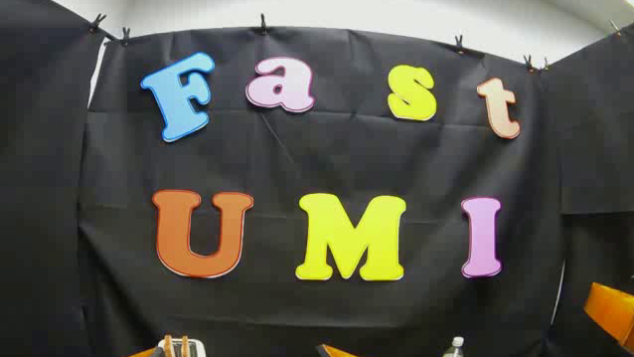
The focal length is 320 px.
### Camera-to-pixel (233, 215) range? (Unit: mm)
885

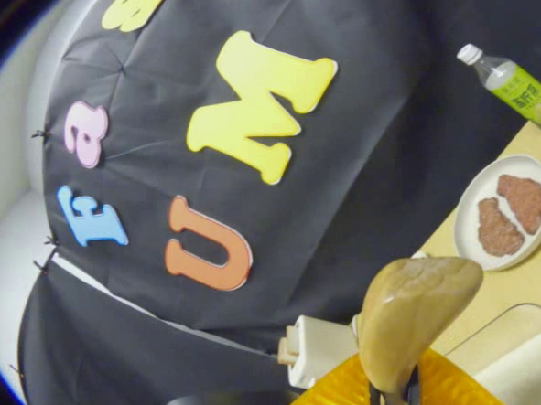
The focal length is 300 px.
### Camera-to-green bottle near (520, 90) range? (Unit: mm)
253

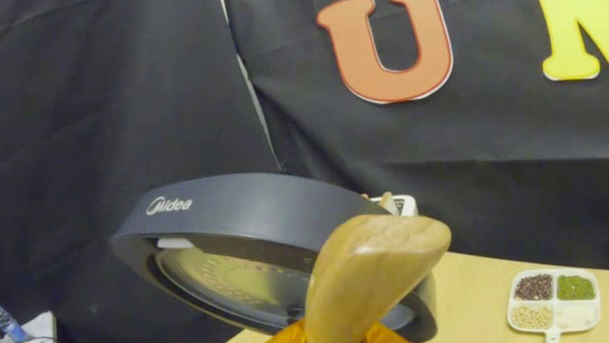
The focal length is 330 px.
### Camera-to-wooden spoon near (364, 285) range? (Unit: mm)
82

